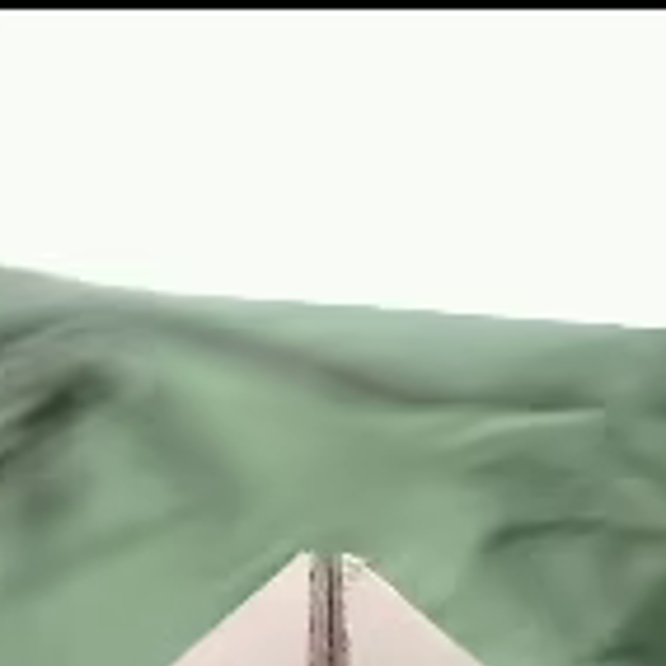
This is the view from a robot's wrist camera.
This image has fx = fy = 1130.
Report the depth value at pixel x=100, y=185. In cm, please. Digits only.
35.3
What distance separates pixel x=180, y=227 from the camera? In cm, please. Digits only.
36.7
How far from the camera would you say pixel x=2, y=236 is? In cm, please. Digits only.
33.8
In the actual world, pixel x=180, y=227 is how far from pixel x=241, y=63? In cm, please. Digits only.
6.0
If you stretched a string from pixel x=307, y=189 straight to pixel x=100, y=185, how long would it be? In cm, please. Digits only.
7.3
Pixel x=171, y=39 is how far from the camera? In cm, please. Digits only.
36.7
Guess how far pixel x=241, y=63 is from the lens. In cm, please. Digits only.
38.1
